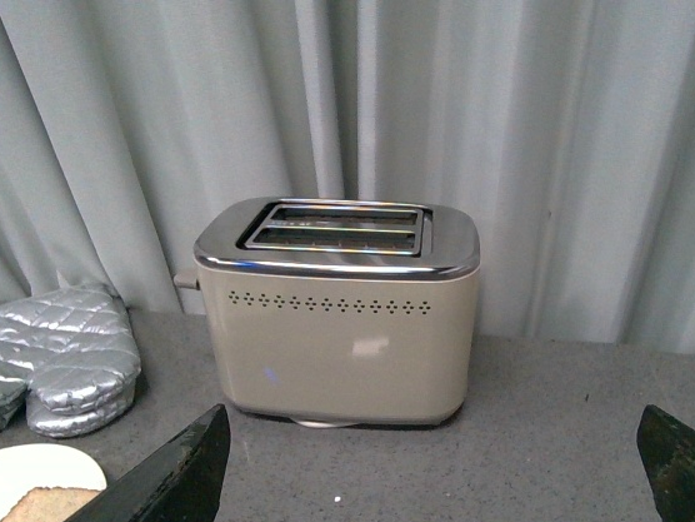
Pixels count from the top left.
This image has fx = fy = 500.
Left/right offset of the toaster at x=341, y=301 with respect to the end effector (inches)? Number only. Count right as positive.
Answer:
-1.7
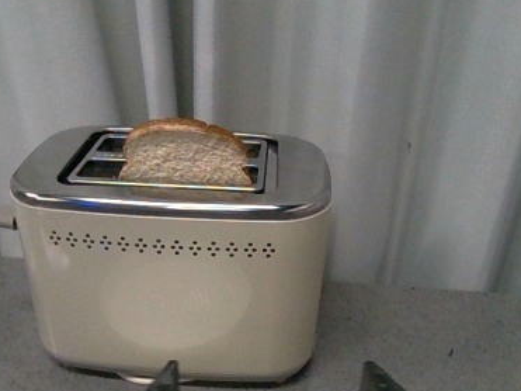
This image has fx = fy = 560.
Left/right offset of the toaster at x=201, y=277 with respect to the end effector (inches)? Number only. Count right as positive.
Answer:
-0.7
